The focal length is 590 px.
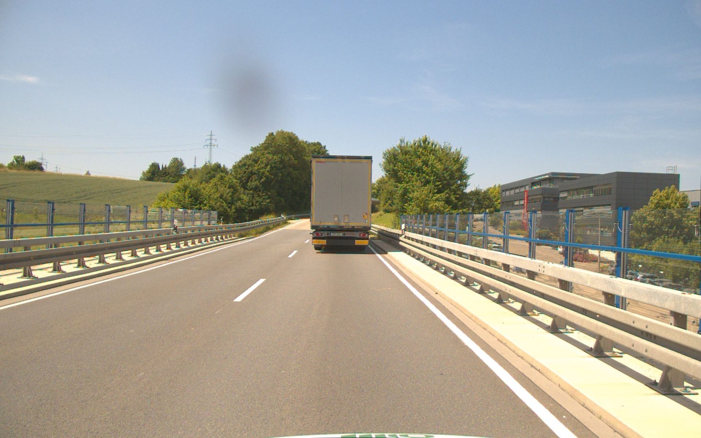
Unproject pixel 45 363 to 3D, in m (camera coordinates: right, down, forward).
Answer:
(-3.17, 1.44, 6.01)

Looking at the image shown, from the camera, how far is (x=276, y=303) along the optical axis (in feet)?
33.7

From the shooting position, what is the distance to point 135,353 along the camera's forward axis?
256 inches

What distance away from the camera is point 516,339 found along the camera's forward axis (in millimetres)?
7066

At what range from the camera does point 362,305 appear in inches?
399

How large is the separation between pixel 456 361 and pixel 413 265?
11428mm

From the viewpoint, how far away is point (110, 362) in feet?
20.0

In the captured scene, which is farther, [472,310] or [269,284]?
[269,284]

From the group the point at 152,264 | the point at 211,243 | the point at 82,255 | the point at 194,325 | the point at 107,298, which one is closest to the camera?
the point at 194,325

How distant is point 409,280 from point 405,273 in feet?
5.58

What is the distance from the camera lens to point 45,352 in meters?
6.47

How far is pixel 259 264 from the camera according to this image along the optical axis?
18752 millimetres

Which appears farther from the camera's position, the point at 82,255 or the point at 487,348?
the point at 82,255

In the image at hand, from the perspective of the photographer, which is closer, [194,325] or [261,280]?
[194,325]

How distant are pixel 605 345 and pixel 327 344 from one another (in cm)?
313

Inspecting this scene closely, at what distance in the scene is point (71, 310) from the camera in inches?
370

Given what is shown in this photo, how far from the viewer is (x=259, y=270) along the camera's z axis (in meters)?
16.7

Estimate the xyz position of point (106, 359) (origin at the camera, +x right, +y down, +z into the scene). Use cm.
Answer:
(-264, 145, 622)

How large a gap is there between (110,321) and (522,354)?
5.65m

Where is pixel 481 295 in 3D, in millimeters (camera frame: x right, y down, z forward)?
(2341, 1419, 10983)

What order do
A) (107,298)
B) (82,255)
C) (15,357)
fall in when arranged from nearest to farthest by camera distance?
(15,357) < (107,298) < (82,255)

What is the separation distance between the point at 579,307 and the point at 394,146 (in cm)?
5340

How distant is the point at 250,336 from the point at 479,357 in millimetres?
2914
